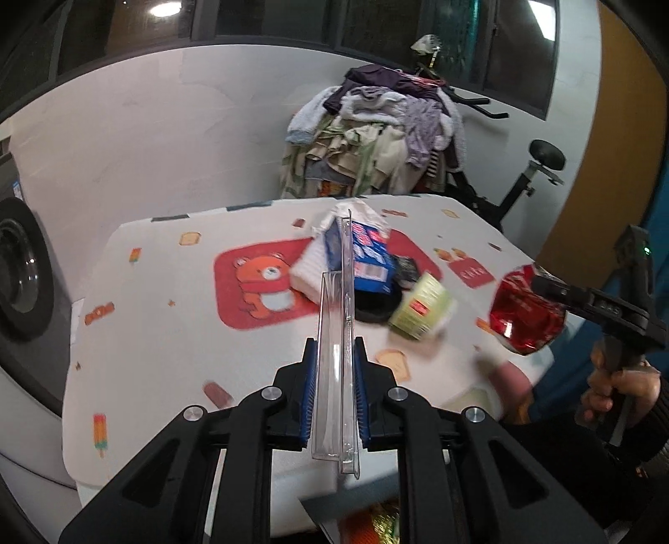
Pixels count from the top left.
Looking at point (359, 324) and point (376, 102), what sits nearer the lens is point (359, 324).
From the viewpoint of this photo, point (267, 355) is 0.287 metres away.
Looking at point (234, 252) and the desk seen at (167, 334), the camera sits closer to the desk seen at (167, 334).
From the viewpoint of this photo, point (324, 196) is 1.049 metres away.
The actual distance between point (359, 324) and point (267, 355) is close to 0.127 metres.
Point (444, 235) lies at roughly 0.557 metres from the camera.
